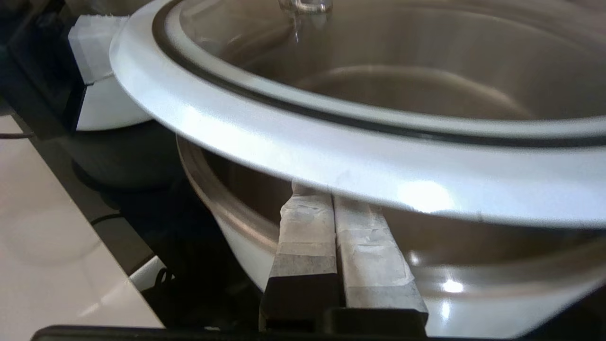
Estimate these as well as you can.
What's the depth of the spot at pixel (37, 127) in this frame?
15.1cm

What depth does the camera see the spot at pixel (48, 238) at?
27.7cm

What's the distance from my viewpoint to the spot at pixel (112, 307)?
22.2cm

Is the spot at pixel (48, 227) less than 50cm out from the lens? Reply YES or NO.
YES

